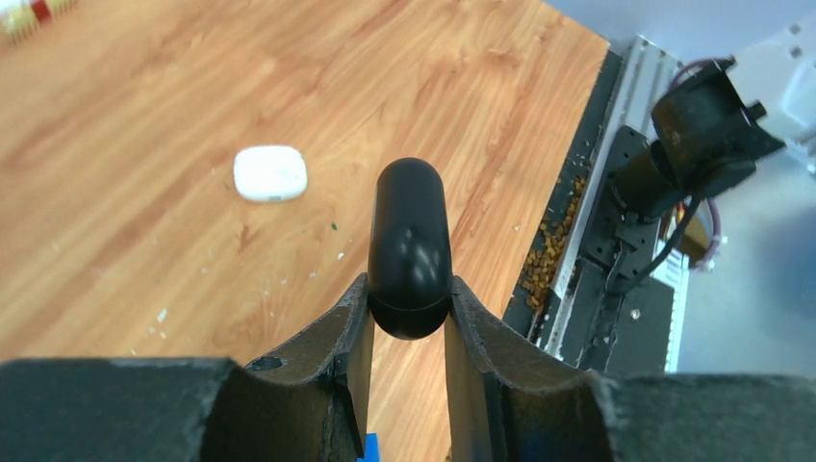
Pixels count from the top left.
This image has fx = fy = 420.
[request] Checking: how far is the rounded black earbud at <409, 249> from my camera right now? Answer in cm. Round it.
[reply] 12 centimetres
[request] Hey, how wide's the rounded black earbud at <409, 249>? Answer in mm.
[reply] 24 millimetres
